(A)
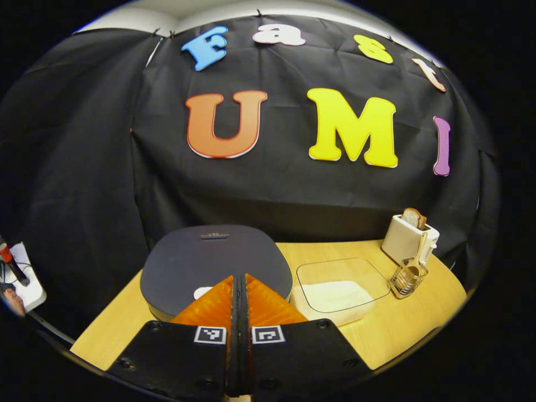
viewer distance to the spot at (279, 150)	56 centimetres
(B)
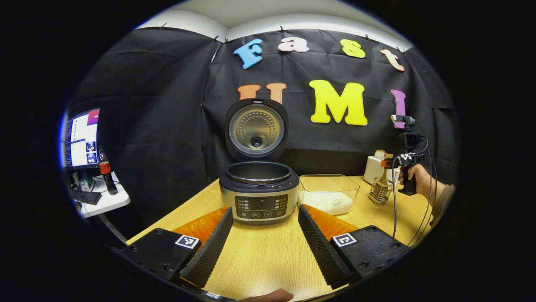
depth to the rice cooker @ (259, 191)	25 centimetres
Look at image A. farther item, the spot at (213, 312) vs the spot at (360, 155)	the spot at (360, 155)
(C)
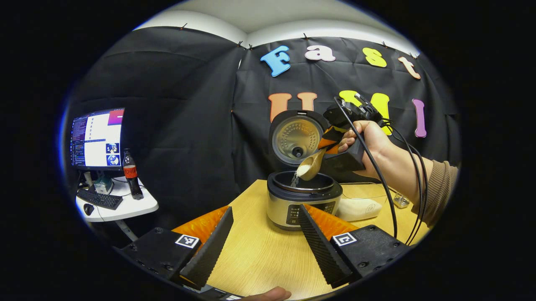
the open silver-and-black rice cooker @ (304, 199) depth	26 centimetres
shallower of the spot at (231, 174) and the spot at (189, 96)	the spot at (189, 96)
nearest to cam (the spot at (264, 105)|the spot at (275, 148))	the spot at (275, 148)
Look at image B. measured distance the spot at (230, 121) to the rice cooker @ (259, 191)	27 centimetres
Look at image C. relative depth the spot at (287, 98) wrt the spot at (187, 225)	70 centimetres
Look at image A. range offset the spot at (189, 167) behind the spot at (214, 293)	48 centimetres
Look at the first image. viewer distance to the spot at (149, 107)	53 centimetres
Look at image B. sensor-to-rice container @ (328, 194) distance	30 centimetres
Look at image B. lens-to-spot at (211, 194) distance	46 centimetres
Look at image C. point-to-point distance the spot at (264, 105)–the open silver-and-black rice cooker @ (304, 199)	75 centimetres
